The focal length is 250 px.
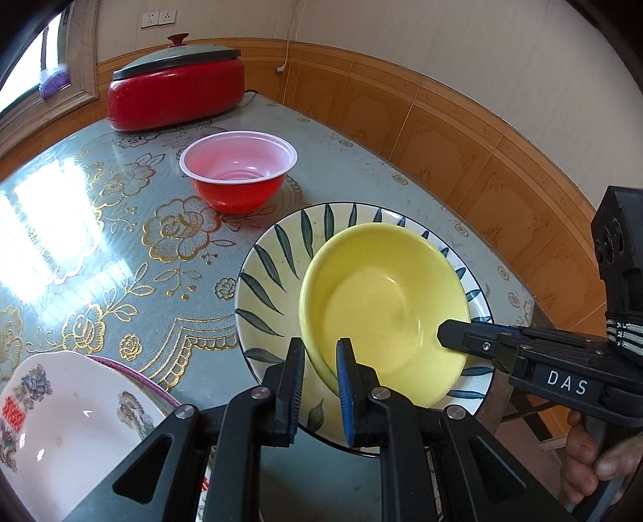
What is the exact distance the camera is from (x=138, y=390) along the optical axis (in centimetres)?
8.6

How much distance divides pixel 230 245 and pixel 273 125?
12.73 inches

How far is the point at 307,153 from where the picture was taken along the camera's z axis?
0.35m

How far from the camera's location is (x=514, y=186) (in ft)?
2.25

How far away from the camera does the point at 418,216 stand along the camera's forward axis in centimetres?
31.6

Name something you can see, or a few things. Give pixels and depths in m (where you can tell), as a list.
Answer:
- red bowl [237,177]
- floral table [121,249]: 0.184 m
- leaf-patterned plate [277,257]: 0.163 m
- yellow bowl [386,305]: 0.178 m

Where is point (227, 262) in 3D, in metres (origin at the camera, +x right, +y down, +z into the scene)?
(-0.080, -0.016, 0.205)

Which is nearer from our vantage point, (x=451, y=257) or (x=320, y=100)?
(x=451, y=257)

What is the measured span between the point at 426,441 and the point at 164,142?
479mm

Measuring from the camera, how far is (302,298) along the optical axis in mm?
125

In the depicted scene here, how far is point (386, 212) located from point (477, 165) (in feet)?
2.99

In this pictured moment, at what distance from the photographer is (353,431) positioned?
2.63 inches

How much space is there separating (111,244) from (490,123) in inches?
44.10

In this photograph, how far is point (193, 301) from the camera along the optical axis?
0.18 m

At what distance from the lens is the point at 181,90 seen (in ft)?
0.95

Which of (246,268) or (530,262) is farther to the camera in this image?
(530,262)

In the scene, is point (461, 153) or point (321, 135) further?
point (461, 153)

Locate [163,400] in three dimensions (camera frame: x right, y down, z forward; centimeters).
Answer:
(-8.6, 6.6, 10.5)
